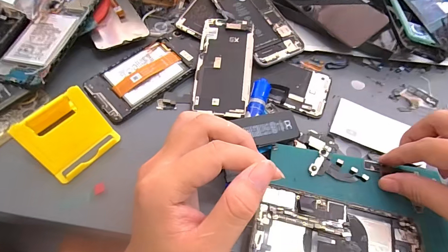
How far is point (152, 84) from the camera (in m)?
0.333
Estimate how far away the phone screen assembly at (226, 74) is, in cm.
33.9
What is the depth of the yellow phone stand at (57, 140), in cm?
27.6
